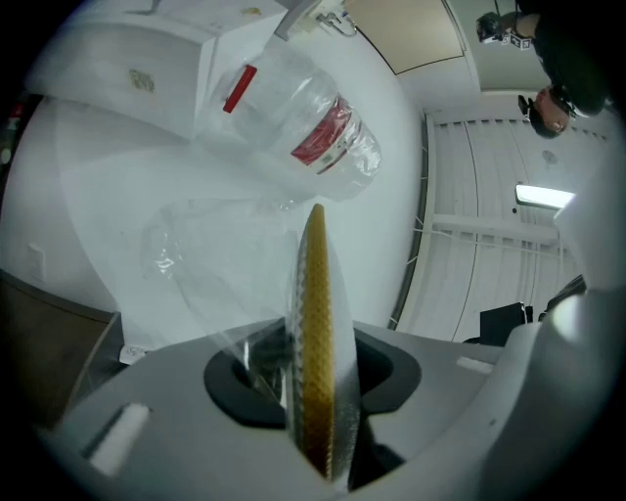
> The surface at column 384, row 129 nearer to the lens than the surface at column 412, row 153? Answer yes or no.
Yes.
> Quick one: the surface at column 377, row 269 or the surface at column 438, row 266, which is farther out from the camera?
The surface at column 438, row 266.
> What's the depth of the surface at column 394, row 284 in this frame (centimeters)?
Around 128.6 cm.
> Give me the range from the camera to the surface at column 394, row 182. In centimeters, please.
Around 99.0 cm.
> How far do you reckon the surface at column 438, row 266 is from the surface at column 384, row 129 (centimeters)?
Around 136.3 cm.
